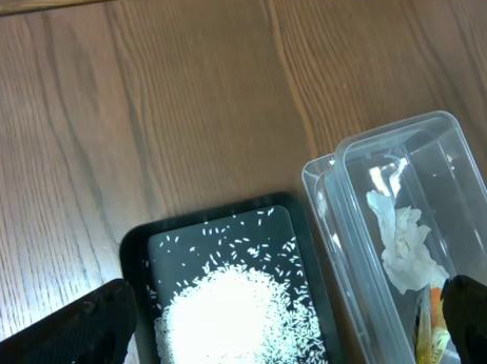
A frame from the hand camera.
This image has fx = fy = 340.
> Looking at the gripper, is the black tray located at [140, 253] off to its left or its right?
(A) left
(B) right
A
> what's the forward distance to the black tray from the fingertips along the tool axis
(A) 22 cm
(B) 41 cm
(C) 12 cm
A
